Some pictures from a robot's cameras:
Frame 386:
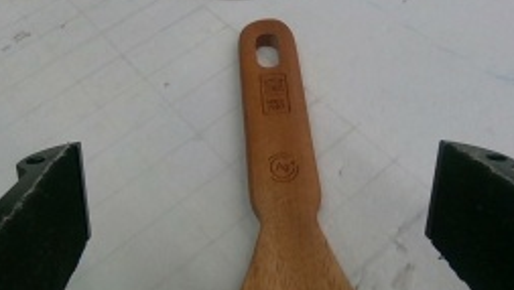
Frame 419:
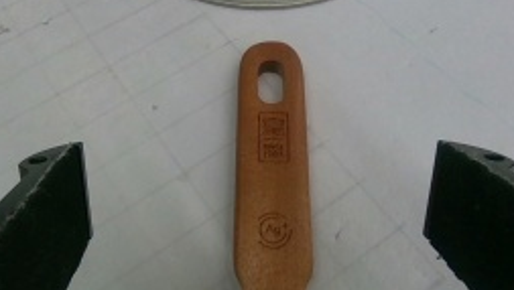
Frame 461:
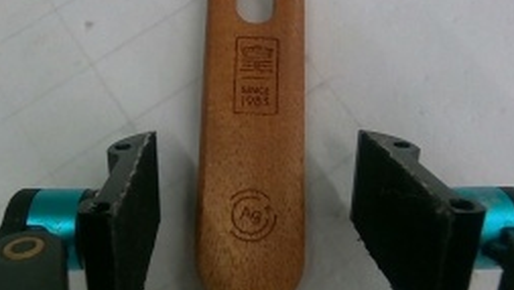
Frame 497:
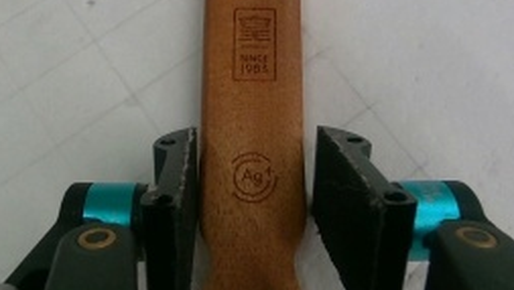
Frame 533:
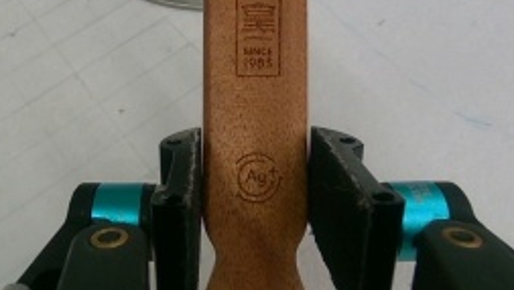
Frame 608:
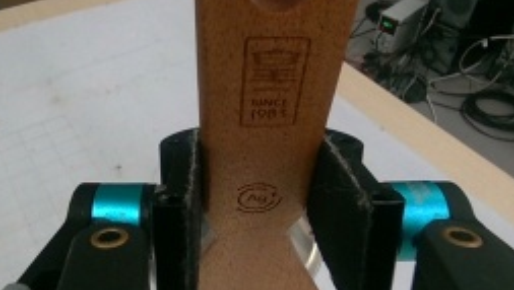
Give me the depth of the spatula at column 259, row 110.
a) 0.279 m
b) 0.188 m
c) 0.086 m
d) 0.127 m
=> c) 0.086 m
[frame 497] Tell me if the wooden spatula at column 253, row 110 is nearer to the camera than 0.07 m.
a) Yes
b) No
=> b) No
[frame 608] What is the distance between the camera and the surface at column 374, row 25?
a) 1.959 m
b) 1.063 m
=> a) 1.959 m
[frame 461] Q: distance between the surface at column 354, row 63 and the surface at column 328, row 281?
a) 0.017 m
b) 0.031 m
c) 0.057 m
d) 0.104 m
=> c) 0.057 m
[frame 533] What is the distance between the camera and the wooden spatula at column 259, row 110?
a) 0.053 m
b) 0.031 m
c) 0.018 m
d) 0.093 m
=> d) 0.093 m
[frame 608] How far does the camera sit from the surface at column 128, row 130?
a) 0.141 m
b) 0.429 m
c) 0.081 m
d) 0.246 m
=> b) 0.429 m
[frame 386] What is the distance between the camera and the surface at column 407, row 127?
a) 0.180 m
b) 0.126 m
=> a) 0.180 m
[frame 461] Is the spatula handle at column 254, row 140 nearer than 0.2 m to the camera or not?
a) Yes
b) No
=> a) Yes
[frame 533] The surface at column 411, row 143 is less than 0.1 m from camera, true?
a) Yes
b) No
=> b) No
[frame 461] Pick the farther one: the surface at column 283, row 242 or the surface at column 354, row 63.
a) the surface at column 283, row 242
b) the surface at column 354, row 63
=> b) the surface at column 354, row 63
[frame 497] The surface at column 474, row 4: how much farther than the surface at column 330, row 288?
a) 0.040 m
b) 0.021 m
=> b) 0.021 m
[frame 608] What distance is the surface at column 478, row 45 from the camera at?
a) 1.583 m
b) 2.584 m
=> a) 1.583 m
